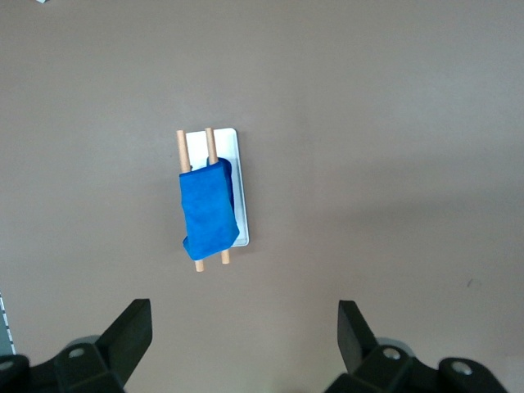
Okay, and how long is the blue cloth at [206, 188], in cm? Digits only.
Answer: 14.6
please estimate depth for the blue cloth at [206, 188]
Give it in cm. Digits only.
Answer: 53.0
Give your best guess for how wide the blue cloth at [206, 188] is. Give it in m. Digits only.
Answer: 0.084
